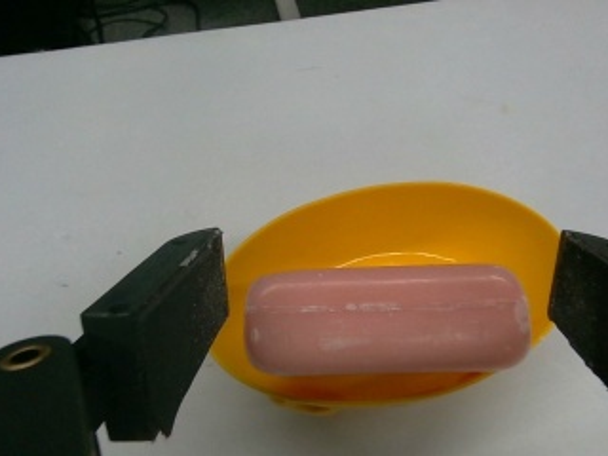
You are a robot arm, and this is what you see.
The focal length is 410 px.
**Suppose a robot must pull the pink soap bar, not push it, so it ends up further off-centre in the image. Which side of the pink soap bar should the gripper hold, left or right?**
right

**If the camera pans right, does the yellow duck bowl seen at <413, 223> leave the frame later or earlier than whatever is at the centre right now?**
later

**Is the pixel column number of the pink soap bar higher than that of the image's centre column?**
yes

